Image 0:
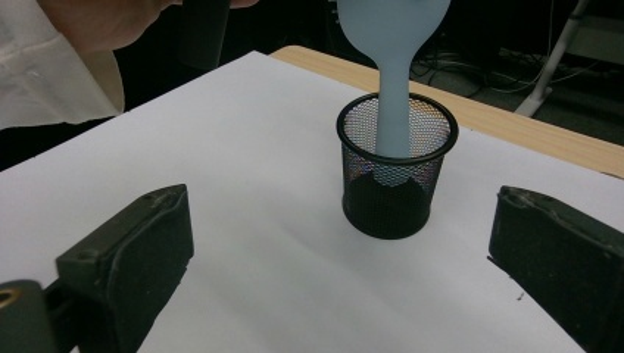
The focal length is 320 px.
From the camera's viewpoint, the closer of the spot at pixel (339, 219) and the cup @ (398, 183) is the cup @ (398, 183).
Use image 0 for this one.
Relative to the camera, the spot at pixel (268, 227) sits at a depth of 0.303 m.
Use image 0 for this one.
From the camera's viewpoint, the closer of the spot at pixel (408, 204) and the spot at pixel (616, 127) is the spot at pixel (408, 204).
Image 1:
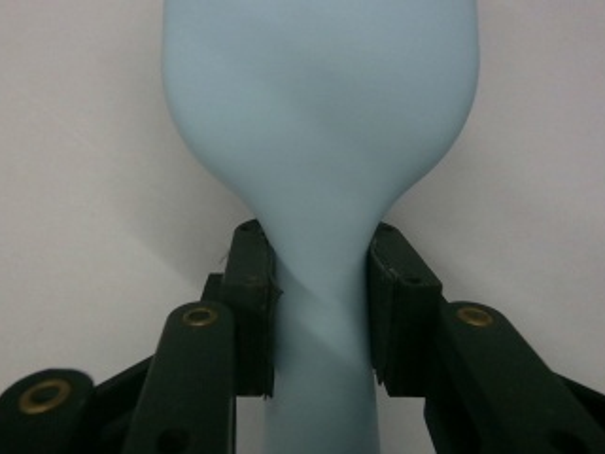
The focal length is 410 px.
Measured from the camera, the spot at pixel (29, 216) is 0.134 m away.
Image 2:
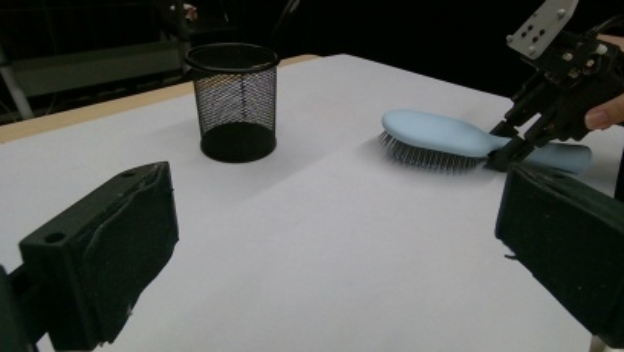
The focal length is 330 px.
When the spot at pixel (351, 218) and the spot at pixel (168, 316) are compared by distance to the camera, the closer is the spot at pixel (168, 316).
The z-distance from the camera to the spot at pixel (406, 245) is 0.259 m.
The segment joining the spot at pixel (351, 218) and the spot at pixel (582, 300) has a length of 0.214 m.
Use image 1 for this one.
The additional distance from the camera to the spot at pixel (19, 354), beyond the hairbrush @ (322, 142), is 0.051 m.
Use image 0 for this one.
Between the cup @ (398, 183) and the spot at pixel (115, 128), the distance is 0.394 m.
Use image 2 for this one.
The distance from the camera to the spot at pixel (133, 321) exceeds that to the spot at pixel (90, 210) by 0.133 m.
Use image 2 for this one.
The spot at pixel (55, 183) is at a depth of 0.299 m.
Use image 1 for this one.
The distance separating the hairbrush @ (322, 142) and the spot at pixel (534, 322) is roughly 0.103 m.
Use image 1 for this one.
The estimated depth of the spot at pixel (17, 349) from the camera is 0.123 m.
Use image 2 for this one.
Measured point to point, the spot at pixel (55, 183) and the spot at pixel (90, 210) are 0.300 m apart.
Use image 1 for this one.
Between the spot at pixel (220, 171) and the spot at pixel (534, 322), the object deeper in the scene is the spot at pixel (534, 322).
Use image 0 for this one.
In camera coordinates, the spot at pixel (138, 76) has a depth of 0.760 m.
